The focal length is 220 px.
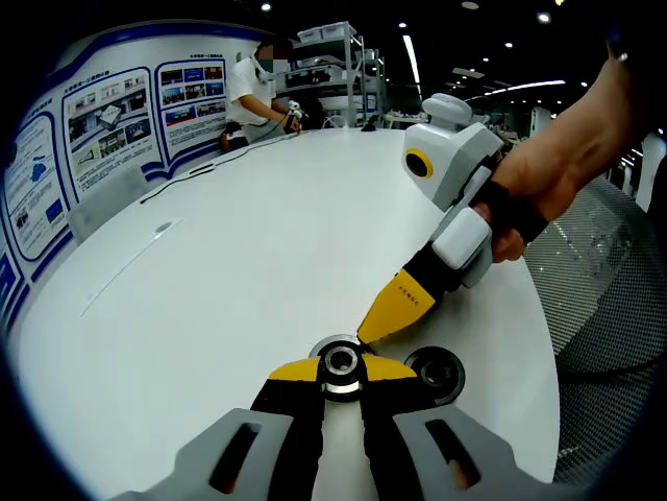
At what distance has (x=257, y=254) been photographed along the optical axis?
0.247m

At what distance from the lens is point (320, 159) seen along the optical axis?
60.8 cm

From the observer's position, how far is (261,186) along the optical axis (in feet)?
1.473

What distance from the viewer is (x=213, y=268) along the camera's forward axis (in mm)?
229

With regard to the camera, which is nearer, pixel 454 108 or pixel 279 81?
pixel 454 108

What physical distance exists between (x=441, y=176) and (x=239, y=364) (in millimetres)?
206

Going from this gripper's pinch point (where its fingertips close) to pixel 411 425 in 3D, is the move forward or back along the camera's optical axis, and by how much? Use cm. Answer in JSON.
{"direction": "back", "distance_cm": 6.7}

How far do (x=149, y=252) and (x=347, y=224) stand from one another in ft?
1.104

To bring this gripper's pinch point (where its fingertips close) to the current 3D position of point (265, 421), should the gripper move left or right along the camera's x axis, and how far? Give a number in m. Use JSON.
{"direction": "left", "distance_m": 0.029}

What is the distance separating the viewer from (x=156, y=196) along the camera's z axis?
56.5 centimetres

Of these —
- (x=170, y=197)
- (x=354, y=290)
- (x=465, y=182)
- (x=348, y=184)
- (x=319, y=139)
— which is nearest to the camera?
(x=465, y=182)

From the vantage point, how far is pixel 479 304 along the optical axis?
0.547 feet

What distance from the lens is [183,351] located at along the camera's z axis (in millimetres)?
142

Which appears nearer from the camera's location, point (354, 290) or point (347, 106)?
point (354, 290)

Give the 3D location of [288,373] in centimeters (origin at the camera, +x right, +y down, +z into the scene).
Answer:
(-2.5, 5.8, 9.7)

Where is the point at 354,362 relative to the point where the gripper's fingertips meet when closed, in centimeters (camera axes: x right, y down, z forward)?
(0.6, 0.4, 0.3)

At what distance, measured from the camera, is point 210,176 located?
622 mm

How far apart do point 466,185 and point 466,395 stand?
0.147 m

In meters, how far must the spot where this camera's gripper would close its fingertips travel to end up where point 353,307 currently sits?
0.066

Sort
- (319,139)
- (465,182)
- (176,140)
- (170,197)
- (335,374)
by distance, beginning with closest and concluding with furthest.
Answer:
1. (335,374)
2. (465,182)
3. (170,197)
4. (319,139)
5. (176,140)

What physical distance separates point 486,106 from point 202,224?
658.6 centimetres

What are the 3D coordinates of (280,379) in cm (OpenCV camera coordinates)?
(-2.8, 5.9, 9.1)

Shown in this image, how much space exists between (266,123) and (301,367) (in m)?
1.592

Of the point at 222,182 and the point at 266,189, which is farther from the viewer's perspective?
the point at 222,182

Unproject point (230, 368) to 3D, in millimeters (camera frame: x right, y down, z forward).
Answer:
(-80, 84, 134)

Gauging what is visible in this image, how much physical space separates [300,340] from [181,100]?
254.0cm

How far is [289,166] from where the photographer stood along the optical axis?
573mm
